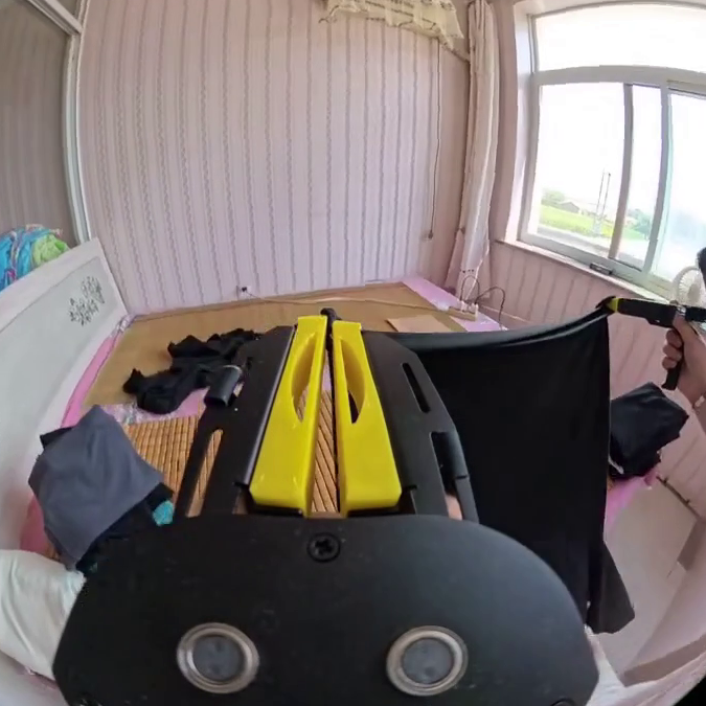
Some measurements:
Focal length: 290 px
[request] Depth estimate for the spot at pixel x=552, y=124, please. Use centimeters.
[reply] 155.5 cm
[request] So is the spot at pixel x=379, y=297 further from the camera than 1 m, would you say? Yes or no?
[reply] yes
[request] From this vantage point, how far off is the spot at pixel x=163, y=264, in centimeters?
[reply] 164.4 cm
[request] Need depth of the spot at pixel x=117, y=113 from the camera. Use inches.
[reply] 39.9 in
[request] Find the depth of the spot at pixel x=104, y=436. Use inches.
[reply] 22.1 in
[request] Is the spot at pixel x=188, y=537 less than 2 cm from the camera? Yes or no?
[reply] no
